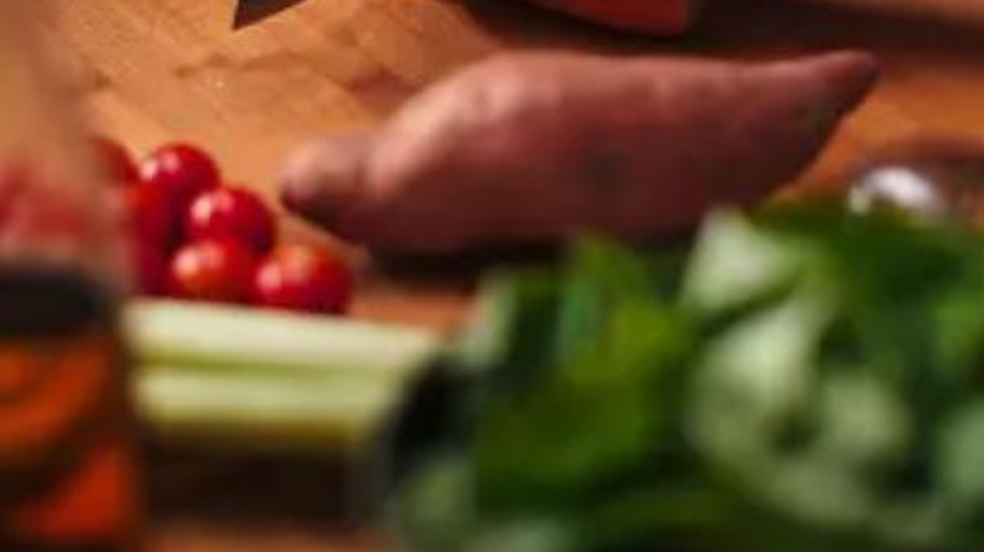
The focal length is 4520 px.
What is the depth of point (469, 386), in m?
1.286
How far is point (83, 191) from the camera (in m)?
1.308
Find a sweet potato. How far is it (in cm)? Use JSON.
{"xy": [575, 150], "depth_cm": 149.6}
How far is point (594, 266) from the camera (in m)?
1.301
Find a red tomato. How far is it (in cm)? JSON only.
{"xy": [302, 280], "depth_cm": 148.0}
